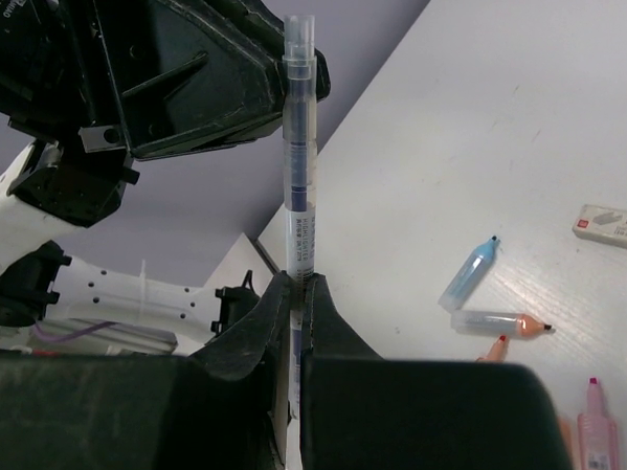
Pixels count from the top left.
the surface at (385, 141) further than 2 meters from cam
No

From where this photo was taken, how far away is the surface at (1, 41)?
Around 0.200 meters

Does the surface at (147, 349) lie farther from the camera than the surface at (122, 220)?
Yes

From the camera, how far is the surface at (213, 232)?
Around 0.841 meters

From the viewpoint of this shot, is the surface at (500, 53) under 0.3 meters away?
No

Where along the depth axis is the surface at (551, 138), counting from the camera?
Around 0.483 meters

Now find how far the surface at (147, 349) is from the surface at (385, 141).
Around 0.640 meters

